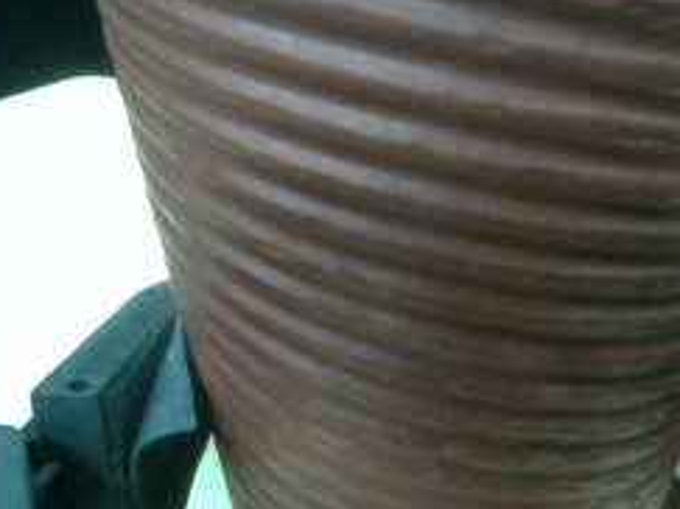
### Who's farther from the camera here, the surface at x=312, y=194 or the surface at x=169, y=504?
the surface at x=169, y=504

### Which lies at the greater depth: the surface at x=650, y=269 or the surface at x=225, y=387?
the surface at x=225, y=387

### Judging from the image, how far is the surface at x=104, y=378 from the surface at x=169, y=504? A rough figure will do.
about 2 cm

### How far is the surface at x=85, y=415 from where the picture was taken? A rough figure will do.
about 6 cm

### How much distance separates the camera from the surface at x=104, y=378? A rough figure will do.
about 7 cm

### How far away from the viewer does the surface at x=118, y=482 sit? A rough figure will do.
about 7 cm

